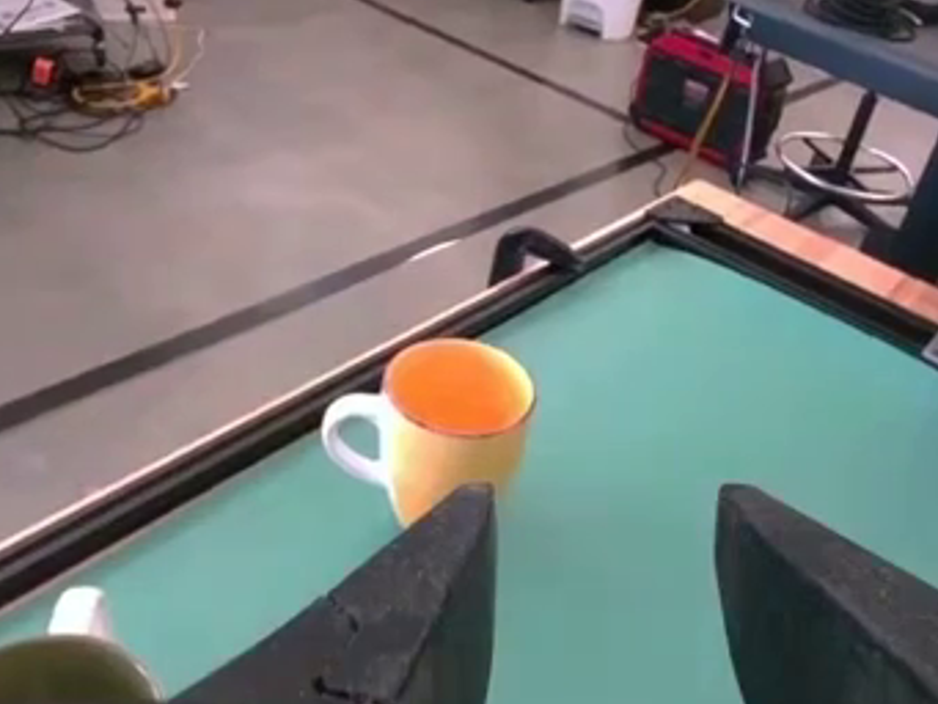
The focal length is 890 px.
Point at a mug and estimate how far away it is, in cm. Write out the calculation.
Pixel: (449, 383)
Opposite edges: (369, 481), (521, 368)
Apparent size = sqrt((521 - 369)^2 + (481 - 368)^2) = 189 px
Real size ≈ 11.5 cm
Depth = focal length * real size / apparent size = 890 * 11.5 / 189 = 54.2 cm
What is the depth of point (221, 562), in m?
0.515
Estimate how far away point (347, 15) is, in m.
4.183
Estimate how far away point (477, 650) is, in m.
0.089
